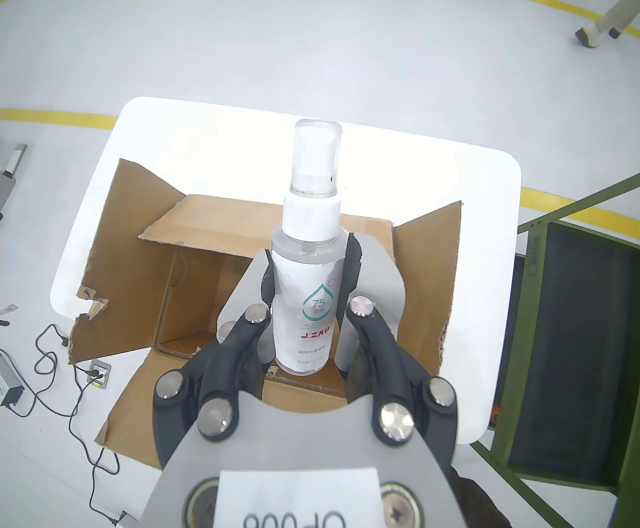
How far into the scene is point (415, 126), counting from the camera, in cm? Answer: Point (415, 126) appears at a camera distance of 115.5 cm.
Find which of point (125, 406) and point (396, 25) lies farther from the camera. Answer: Of point (125, 406) and point (396, 25), the more distant from the viewpoint is point (396, 25).
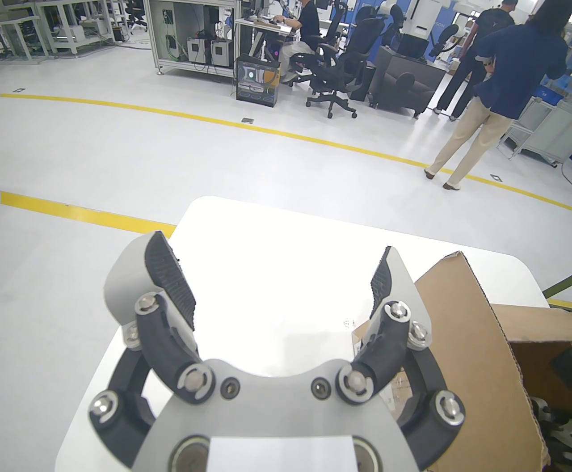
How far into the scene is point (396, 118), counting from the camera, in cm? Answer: Point (396, 118) appears at a camera distance of 284.4 cm.
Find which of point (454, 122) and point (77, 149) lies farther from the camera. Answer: Of point (454, 122) and point (77, 149), the more distant from the viewpoint is point (454, 122).
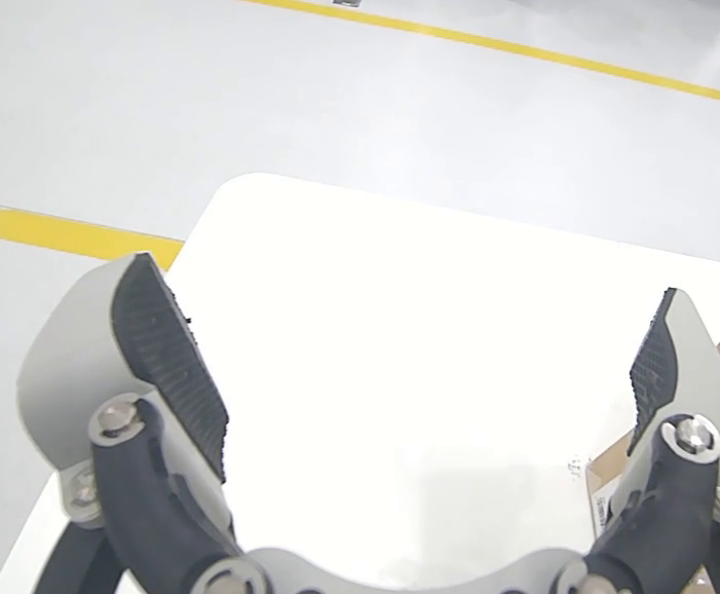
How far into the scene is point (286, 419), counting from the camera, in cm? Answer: Point (286, 419) appears at a camera distance of 41.6 cm.
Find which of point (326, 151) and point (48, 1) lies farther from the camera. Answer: Of point (326, 151) and point (48, 1), the more distant from the viewpoint is point (48, 1).
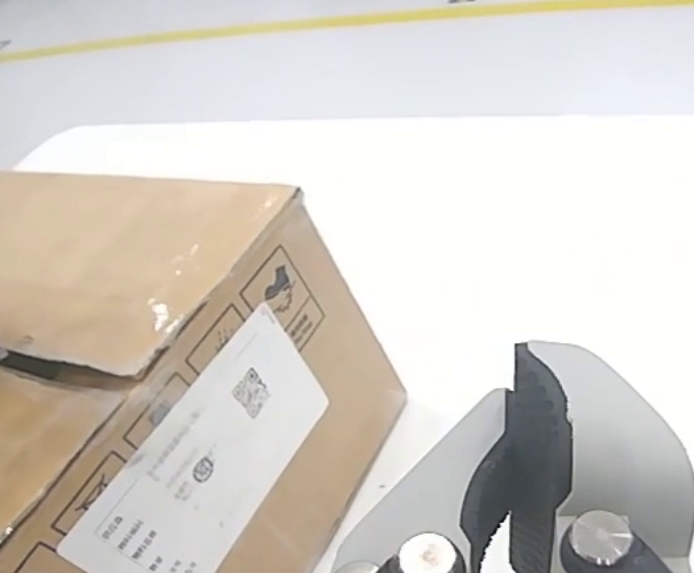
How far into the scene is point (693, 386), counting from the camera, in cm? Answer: Point (693, 386) appears at a camera distance of 33.5 cm.
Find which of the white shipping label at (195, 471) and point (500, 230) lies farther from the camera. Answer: Of the white shipping label at (195, 471) and point (500, 230), the more distant from the viewpoint is point (500, 230).
